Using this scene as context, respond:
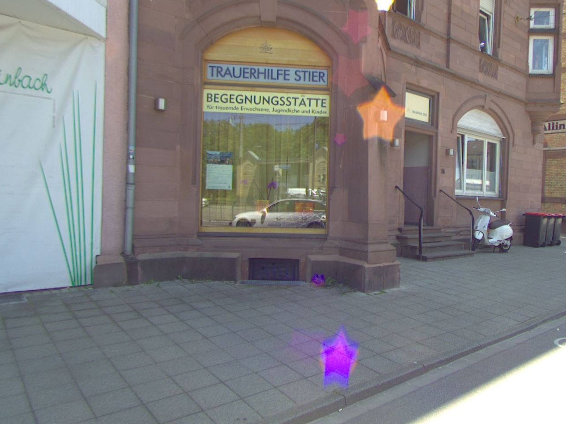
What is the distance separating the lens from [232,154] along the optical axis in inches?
288

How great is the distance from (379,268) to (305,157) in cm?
229

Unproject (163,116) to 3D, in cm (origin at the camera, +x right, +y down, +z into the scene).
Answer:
(-179, -139, 678)

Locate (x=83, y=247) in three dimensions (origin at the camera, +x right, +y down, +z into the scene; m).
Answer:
(-2.67, 0.45, 6.19)

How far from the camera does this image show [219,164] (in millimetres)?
7257

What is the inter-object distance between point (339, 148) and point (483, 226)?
232 inches

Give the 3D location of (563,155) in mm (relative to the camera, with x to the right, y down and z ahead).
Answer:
(13021, -2545, 19106)

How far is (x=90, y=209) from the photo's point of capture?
20.5 feet

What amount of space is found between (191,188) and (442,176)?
6834 millimetres

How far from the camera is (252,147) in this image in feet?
24.9

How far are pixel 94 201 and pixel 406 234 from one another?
6.45 m

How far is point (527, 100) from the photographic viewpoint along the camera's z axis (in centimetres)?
1336

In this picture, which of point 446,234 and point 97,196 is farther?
point 446,234

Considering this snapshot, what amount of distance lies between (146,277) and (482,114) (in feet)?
33.9

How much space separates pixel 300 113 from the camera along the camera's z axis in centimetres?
722

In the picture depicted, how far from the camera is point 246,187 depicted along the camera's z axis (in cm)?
768

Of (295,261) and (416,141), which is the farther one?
(416,141)

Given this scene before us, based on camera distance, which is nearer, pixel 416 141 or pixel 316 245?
pixel 316 245

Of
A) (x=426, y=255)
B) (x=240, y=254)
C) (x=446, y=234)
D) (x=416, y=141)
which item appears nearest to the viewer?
(x=240, y=254)

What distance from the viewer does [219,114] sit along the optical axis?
767cm

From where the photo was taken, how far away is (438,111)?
35.3 feet

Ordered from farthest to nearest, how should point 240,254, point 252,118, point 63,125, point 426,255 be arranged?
point 426,255, point 252,118, point 240,254, point 63,125

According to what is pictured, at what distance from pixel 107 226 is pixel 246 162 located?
8.07 ft
